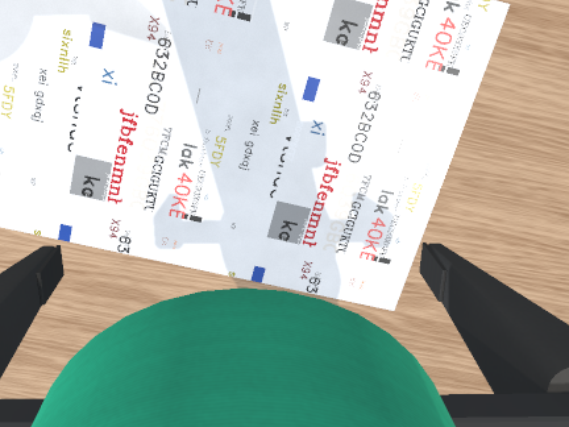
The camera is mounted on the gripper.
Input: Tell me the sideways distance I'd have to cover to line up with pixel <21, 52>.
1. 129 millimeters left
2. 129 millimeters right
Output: 1
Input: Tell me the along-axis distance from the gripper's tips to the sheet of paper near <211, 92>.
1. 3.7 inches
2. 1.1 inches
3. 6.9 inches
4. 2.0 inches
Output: 3
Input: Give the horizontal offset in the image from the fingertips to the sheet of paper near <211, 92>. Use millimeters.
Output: 18 millimeters left
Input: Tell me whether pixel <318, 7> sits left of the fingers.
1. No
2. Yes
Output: 1
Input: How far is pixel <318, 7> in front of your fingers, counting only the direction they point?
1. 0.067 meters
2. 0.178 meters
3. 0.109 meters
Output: 2
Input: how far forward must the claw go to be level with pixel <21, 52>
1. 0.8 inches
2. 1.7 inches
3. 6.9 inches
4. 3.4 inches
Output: 3
